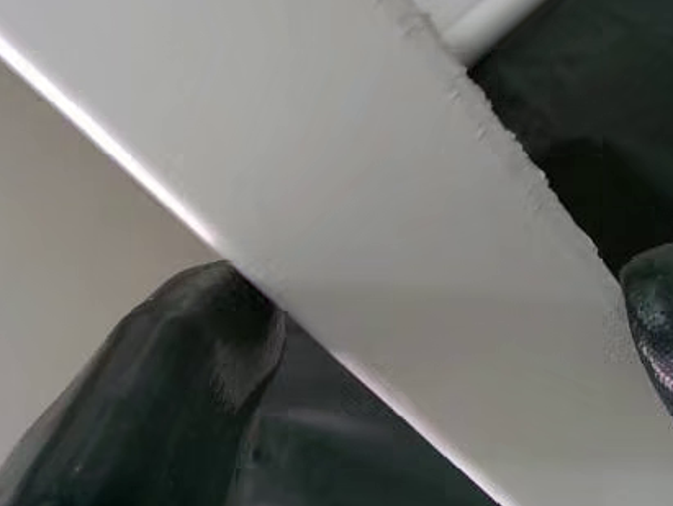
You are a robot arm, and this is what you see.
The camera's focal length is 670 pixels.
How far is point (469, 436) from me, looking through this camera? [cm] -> 10.2cm
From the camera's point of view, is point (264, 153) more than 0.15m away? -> no
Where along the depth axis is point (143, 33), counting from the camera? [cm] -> 7.5cm
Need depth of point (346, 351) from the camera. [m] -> 0.093m
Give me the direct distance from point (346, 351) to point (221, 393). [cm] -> 2.3cm
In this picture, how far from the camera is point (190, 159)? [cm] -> 8.0cm
